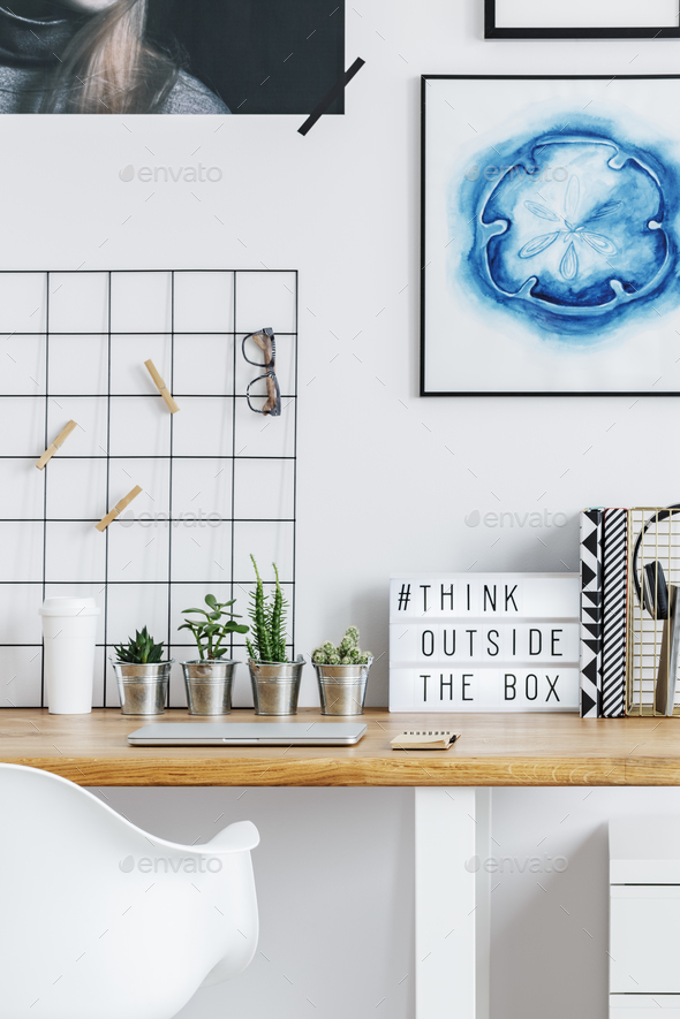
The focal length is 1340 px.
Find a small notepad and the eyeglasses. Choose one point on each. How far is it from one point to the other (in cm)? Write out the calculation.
Small notepad: pixel (424, 739), depth ~ 176.0 cm
Eyeglasses: pixel (267, 377), depth ~ 215.0 cm
Difference across the image ~ 56.4 cm
Depth difference = 215.0 - 176.0 = 39.0 cm
Total distance = sqrt(difference across the image**2 + depth difference**2) = sqrt(56.4**2 + 39.0**2) = 68.6 cm
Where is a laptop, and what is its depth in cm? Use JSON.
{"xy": [248, 734], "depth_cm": 180.7}
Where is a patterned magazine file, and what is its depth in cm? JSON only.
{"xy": [591, 613], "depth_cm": 200.8}
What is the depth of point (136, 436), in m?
2.17
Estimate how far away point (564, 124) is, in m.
2.15
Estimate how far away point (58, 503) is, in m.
2.17
